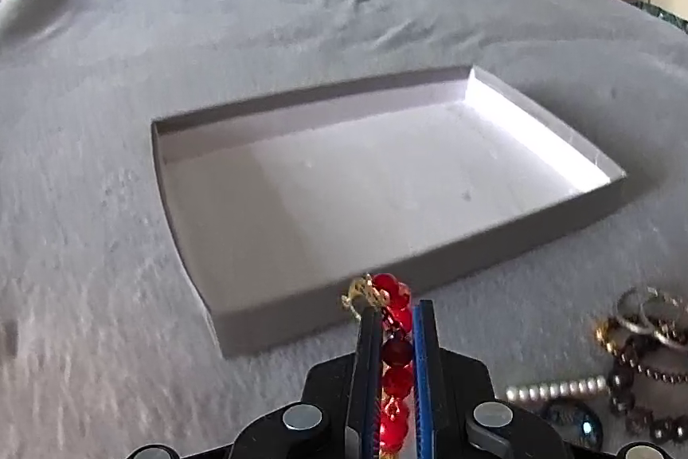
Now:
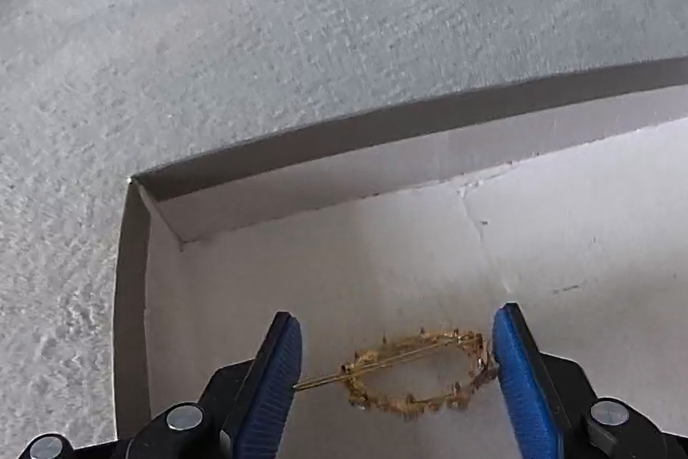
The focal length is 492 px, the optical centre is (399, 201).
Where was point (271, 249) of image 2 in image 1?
[213, 150]
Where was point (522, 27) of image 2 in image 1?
[348, 70]
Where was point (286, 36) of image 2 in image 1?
[218, 77]
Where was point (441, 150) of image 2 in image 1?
[287, 110]
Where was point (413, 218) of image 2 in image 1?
[275, 139]
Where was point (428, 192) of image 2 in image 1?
[282, 131]
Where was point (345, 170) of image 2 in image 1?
[246, 117]
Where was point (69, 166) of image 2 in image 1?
[107, 129]
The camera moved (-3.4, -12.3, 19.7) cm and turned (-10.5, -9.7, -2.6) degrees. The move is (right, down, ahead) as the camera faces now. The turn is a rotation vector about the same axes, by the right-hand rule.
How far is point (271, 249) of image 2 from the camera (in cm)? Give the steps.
Same point in image 1: (213, 150)
Lens distortion: too large to triangulate
Estimated depth: about 15.5 cm
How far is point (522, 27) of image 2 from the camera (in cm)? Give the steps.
Same point in image 1: (348, 70)
Lens distortion: too large to triangulate
Estimated depth: about 26.6 cm
